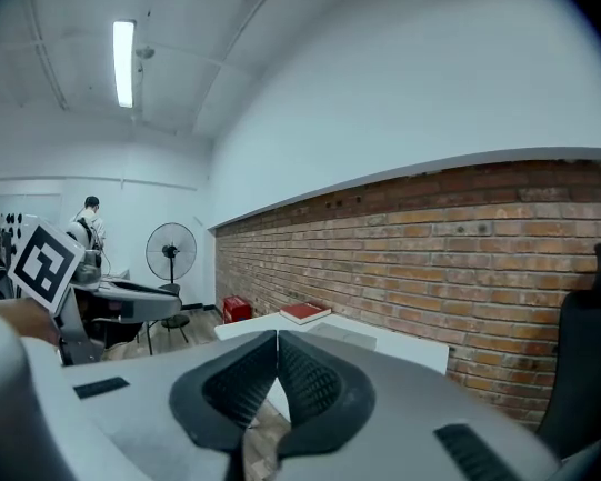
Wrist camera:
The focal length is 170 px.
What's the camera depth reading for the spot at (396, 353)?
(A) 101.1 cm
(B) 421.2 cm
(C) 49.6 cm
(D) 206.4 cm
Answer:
C
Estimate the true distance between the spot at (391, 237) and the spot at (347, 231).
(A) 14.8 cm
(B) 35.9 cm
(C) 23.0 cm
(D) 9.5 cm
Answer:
C
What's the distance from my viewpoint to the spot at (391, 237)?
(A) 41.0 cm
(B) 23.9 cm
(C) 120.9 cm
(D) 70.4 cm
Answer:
D
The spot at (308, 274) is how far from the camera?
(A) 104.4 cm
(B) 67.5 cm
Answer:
A
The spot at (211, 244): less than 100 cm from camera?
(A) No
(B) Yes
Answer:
A
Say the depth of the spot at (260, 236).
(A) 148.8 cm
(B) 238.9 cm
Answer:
A
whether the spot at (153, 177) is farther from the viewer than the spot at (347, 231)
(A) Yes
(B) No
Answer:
A
